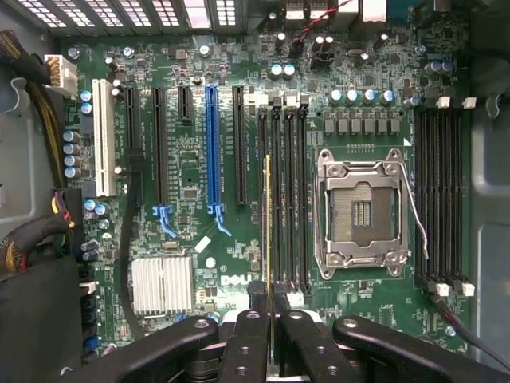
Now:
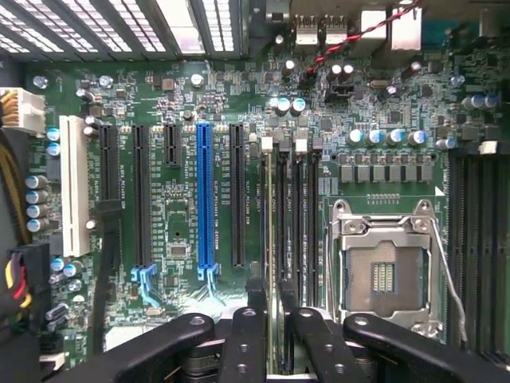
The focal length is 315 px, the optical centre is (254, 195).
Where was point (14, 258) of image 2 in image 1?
[58, 194]
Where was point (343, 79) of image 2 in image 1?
[325, 49]
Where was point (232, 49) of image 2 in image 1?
[234, 23]
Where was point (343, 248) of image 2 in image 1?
[328, 188]
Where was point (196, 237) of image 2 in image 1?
[205, 182]
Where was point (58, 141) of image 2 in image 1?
[90, 101]
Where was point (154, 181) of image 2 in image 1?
[170, 135]
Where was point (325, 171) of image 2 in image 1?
[312, 126]
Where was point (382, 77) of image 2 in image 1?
[358, 47]
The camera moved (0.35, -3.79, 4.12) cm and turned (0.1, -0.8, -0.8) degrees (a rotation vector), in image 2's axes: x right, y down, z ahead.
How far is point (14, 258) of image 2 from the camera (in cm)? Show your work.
In image 1: (58, 194)
Lens distortion: small
Corrected for the turn = (58, 194) rotated by (-0.1, 0.8, 0.8) degrees = (64, 192)
Disparity in y = 192 − 258 = -66 px
Pixels from centre = 192 − 195 = -3 px
Depth = (focal length × move down − pixels from centre × move ahead) ÷ disparity = (315 × (-3.79) − (-3) × 4.12) ÷ (-66) = (-1193.85 − (-12.36)) ÷ (-66) = -1181.49 ÷ (-66) = 17.9 cm
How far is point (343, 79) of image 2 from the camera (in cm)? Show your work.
In image 1: (325, 49)
Lens distortion: small
Corrected for the turn = (325, 49) rotated by (-0.1, 0.8, 0.8) degrees = (332, 50)
Disparity in y = 50 − 79 = -29 px
Pixels from centre = 50 − 195 = -145 px
Depth = (focal length × move down − pixels from centre × move ahead) ÷ disparity = (315 × (-3.79) − (-145) × 4.12) ÷ (-29) = (-1193.85 − (-597.4)) ÷ (-29) = -596.45 ÷ (-29) = 20.6 cm
